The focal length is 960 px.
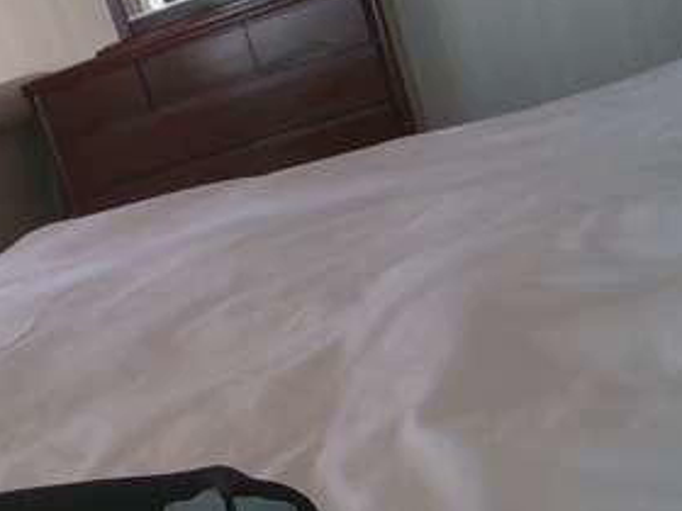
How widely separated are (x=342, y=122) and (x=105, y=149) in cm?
76.4

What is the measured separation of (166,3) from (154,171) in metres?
0.67

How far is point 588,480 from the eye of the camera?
1.490ft

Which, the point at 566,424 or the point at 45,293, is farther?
the point at 45,293

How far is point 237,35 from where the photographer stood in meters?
2.88

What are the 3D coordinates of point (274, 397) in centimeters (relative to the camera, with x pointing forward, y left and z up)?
(62.1, 4.5, -9.3)

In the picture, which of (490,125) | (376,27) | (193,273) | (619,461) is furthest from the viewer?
(376,27)

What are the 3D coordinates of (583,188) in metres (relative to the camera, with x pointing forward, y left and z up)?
(0.852, -0.199, 0.055)

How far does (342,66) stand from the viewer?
2.87 meters

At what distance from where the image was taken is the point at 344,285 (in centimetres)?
81.1

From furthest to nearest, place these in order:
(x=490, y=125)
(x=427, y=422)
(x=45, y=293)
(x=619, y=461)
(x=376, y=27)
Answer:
1. (x=376, y=27)
2. (x=490, y=125)
3. (x=45, y=293)
4. (x=427, y=422)
5. (x=619, y=461)

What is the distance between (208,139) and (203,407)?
239.4 centimetres

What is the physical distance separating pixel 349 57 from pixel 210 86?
42.8 centimetres

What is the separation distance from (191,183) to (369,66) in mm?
654

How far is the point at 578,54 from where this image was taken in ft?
10.73

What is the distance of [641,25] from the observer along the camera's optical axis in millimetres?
3227

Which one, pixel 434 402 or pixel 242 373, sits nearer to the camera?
pixel 434 402

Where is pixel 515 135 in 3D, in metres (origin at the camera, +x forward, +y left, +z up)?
(1.206, -0.203, 0.144)

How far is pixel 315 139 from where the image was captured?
2.93 metres

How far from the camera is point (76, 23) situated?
3.40 meters

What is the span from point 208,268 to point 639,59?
2595mm

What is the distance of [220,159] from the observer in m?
2.98

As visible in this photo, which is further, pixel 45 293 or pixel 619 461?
pixel 45 293
